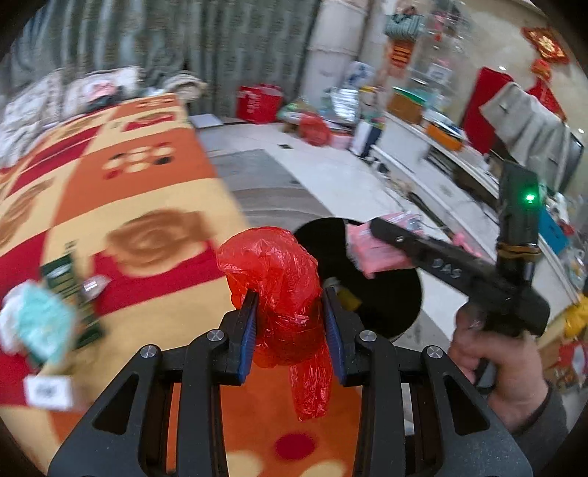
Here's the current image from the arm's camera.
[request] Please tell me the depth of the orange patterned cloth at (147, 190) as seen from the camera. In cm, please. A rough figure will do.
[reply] 29
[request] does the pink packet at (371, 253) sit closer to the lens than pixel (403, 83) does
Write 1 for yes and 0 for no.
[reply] 1
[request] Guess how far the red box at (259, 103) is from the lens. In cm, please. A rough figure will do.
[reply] 177
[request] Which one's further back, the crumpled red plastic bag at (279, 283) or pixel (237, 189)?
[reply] pixel (237, 189)
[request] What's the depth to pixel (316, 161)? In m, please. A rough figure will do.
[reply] 1.55
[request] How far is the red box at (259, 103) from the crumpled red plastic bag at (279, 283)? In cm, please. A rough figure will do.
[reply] 210
